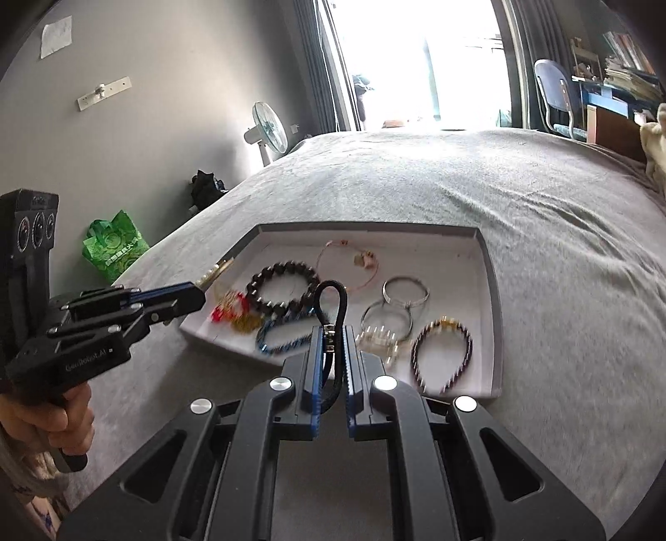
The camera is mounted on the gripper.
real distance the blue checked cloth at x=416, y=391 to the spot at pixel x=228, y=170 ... no blue checked cloth visible
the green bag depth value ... 936 mm
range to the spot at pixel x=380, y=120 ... 2613 mm
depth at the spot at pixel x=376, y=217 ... 374 mm
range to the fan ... 1528 mm
